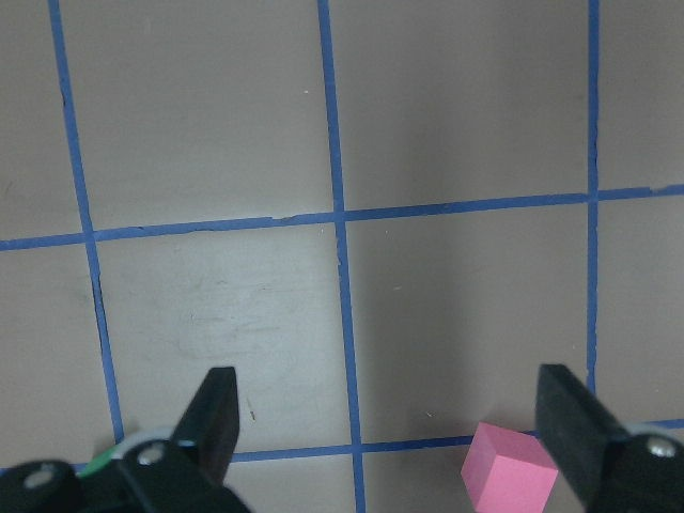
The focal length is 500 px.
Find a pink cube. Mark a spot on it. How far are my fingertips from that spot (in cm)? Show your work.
Where the fingertips would meet: pixel (386, 376), depth ≈ 15.9 cm
Pink cube: pixel (509, 472), depth ≈ 44.7 cm
Forward = object depth − fingertip depth = 44.7 − 15.9 = 28.8 cm
Right of the fingertips ≈ 13.1 cm
Down from the fingertips ≈ 15.7 cm
Total distance = √(forward² + right² + down²) = √(28.8² + 13.1² + 15.7²) = 35.3 cm
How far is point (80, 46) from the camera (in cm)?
44.6
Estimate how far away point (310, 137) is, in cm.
46.0
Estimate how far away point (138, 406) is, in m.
0.501
